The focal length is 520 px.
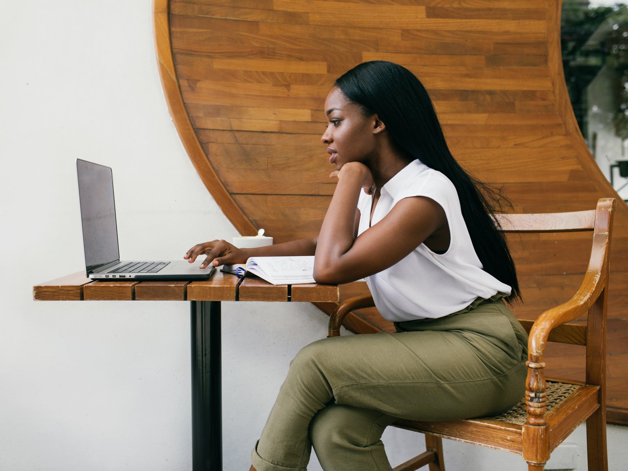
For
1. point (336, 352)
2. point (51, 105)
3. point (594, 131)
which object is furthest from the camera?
point (594, 131)

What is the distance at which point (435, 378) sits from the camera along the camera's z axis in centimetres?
102

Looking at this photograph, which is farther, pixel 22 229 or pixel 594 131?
pixel 594 131

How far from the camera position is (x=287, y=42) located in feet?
6.02

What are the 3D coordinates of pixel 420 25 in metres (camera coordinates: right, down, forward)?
(0.39, -0.77, 1.91)

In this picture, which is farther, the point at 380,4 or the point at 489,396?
the point at 380,4

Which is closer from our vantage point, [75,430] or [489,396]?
[489,396]

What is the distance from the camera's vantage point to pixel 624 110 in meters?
2.16

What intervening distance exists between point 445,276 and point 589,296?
331 millimetres

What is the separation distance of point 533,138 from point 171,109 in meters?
1.32

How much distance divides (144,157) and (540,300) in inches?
58.8

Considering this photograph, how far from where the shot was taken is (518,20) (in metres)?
1.97

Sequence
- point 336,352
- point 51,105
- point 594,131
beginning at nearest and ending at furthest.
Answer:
point 336,352
point 51,105
point 594,131

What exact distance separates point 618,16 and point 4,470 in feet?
9.50

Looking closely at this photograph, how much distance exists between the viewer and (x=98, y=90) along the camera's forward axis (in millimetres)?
1755

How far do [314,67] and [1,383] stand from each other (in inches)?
60.5

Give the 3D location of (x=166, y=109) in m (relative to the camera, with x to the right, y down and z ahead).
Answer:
(-0.51, -0.43, 1.78)

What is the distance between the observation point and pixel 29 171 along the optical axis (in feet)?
5.69

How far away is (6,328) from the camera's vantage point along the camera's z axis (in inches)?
69.1

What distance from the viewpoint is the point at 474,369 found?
105cm

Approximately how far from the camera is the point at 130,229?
70.2 inches

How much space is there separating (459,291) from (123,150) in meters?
1.22

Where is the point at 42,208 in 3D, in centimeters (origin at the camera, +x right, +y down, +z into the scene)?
(-92, -9, 174)
